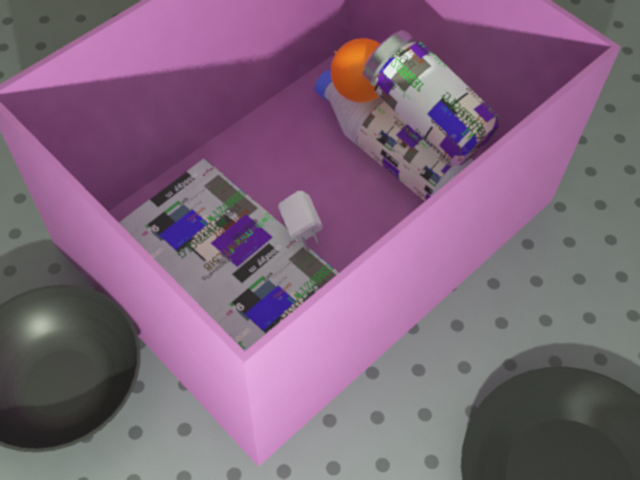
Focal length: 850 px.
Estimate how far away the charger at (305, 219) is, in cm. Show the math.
Real span: about 3.1 cm
Edge pixels: (287, 228), (317, 214)
Apparent span = sqrt((317 - 287)^2 + (228 - 214)^2) = 33 px
Distance = focal length * real span / apparent span = 850 * 3.1 / 33 = 79.8 cm
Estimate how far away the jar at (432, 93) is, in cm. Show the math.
Real span: about 5.9 cm
Edge pixels: (405, 121), (453, 73)
Apparent span = sqrt((453 - 405)^2 + (121 - 73)^2) = 68 px
Distance = focal length * real span / apparent span = 850 * 5.9 / 68 = 73.8 cm
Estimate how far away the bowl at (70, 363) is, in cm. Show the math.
Real span: about 14.2 cm
Edge pixels: (70, 285), (70, 445)
Apparent span = 445 - 285 = 160 px
Distance = focal length * real span / apparent span = 850 * 14.2 / 160 = 75.4 cm
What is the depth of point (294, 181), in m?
0.871
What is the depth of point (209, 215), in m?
0.821
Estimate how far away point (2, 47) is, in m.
0.964
